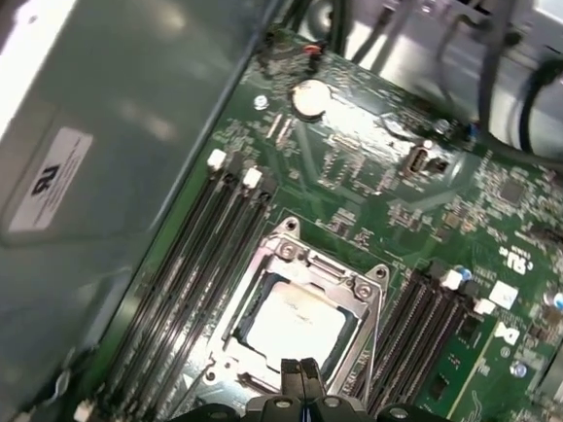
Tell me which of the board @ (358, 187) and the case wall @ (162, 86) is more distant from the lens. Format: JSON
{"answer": "board"}
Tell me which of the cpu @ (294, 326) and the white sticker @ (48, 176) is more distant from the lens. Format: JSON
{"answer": "cpu"}
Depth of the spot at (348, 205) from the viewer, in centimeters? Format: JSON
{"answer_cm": 21.2}
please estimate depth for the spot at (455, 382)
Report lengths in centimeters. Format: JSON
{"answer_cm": 18.3}
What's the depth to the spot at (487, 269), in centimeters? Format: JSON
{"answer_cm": 21.1}
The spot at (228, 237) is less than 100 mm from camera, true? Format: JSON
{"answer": false}
